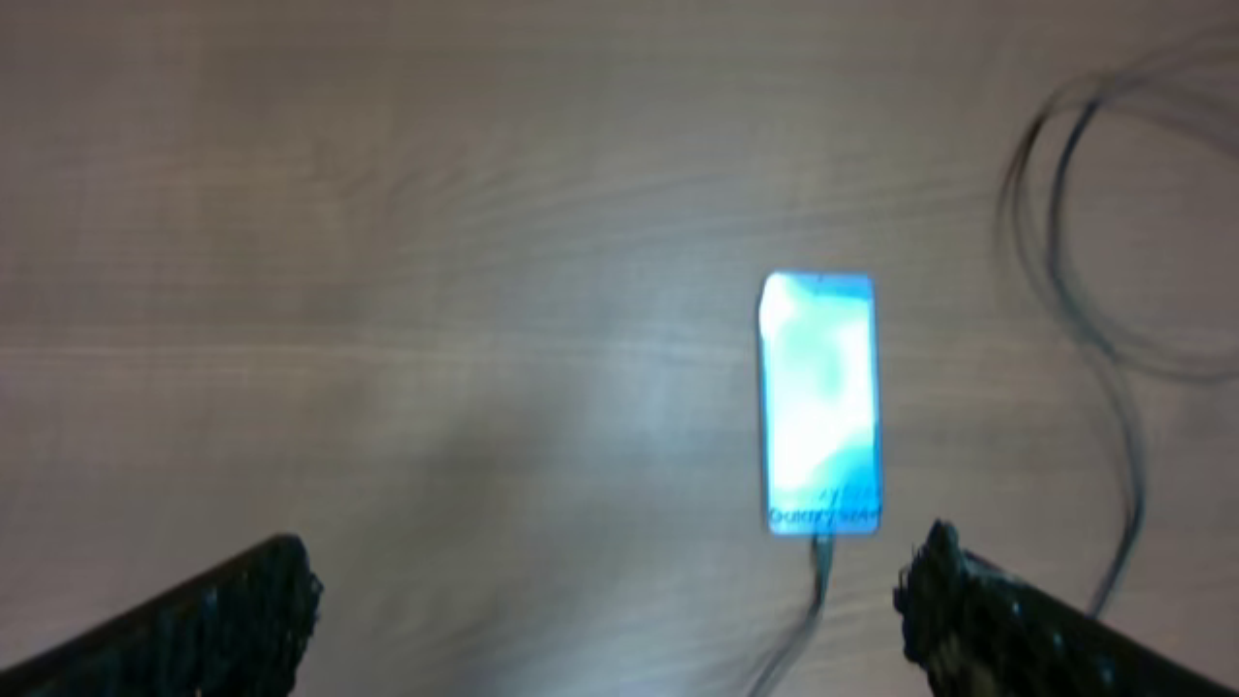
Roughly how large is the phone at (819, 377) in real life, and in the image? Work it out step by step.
True span ≈ 17.1 cm
Edges: (816, 274), (824, 533)
Apparent span = √((824 − 816)² + (533 − 274)²) = 259 px
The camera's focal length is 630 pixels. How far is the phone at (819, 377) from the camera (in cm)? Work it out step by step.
Distance from the camera = focal length × true span ÷ apparent span = 630 × 17.1 ÷ 259 = 41.6 cm
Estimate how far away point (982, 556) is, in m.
0.415
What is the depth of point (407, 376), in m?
0.400
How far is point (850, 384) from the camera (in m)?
0.415
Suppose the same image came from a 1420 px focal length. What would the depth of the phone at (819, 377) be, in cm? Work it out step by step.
Distance from the camera = focal length × true span ÷ apparent span = 1420 × 17.1 ÷ 259 = 93.8 cm
